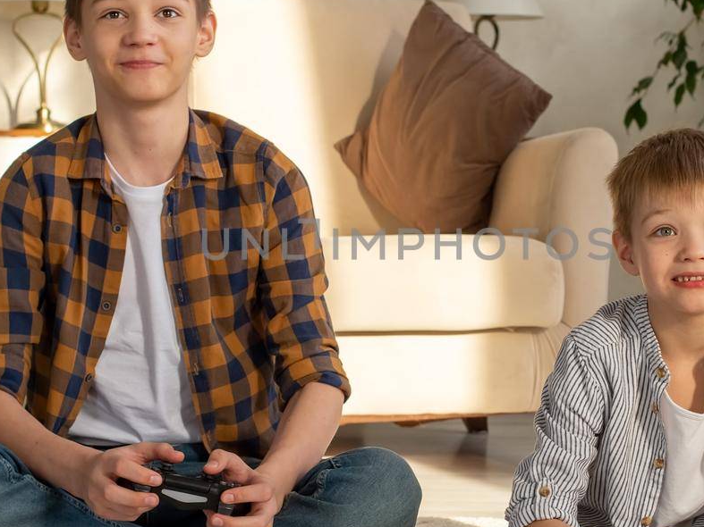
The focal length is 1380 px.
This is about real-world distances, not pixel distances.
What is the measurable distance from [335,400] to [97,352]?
26 centimetres

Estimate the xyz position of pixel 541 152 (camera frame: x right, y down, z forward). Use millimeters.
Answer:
(353, -207, 2559)

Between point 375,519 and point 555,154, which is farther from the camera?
point 555,154

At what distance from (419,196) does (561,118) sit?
52.3 inches

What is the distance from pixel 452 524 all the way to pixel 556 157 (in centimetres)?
80

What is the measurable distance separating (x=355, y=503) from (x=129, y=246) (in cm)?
38

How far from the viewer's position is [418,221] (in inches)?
108

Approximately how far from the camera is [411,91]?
276 centimetres

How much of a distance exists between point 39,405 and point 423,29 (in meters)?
1.50

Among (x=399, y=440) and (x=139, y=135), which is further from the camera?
(x=399, y=440)

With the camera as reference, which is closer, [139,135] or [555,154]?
[139,135]

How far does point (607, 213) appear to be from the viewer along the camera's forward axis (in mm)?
2458

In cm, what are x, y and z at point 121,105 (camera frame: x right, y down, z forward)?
(-25, -17, 153)

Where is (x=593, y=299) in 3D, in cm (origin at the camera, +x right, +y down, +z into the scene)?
(43, 6, 247)

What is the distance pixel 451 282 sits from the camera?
2.37m

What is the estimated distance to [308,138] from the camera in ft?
9.48

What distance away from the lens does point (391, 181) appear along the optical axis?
2.75 m

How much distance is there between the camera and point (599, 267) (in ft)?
8.11

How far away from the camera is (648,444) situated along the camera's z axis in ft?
4.49

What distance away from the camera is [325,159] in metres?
2.89

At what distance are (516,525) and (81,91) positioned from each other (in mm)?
2838
